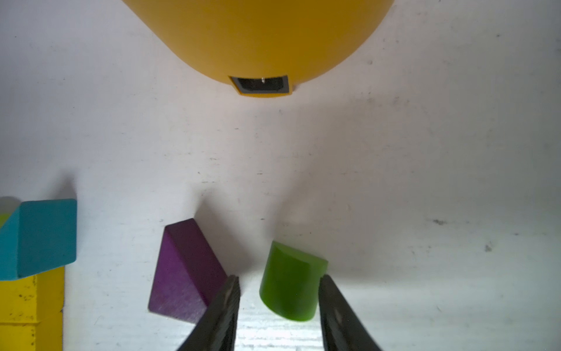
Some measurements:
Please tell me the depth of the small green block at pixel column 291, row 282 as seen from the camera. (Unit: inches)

4

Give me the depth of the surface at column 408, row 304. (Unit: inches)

5

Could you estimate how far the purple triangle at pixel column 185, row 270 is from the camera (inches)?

4

